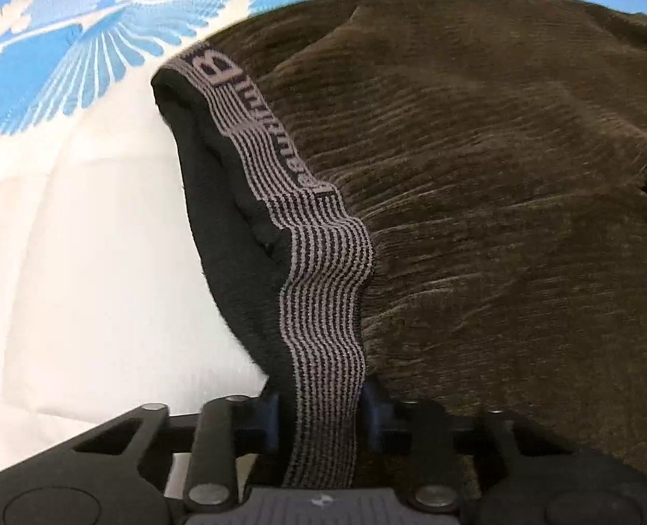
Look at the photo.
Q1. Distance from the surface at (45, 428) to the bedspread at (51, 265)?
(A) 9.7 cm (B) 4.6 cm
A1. A

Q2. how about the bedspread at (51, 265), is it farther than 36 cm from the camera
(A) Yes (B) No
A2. B

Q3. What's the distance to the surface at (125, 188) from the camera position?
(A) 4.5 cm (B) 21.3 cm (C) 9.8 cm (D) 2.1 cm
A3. B

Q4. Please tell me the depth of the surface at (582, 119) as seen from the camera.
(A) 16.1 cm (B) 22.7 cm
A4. B

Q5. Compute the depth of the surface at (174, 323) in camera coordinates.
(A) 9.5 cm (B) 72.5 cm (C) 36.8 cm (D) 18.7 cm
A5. D

